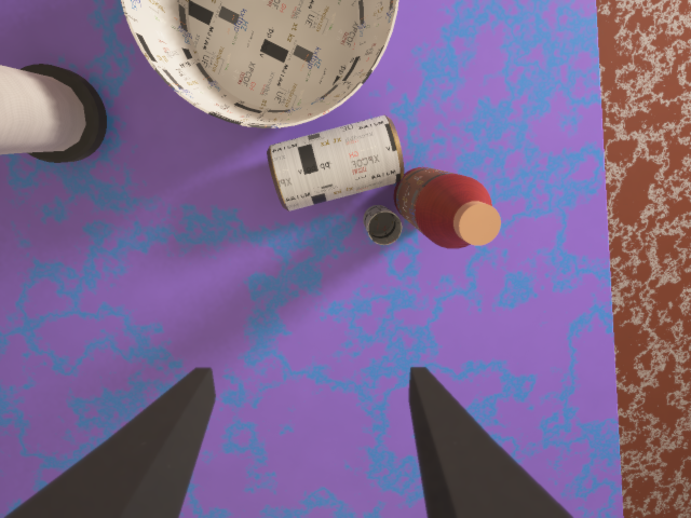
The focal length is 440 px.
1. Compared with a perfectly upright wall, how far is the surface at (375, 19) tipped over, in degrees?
12
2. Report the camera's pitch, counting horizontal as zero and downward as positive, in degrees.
75
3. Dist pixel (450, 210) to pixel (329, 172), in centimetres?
12.6
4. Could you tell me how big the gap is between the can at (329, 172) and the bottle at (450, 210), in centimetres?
0.5
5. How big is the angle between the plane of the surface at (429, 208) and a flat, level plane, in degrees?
64
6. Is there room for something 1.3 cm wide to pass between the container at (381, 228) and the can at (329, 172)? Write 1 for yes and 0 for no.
1
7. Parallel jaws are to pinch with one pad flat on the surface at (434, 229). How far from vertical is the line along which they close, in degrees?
64
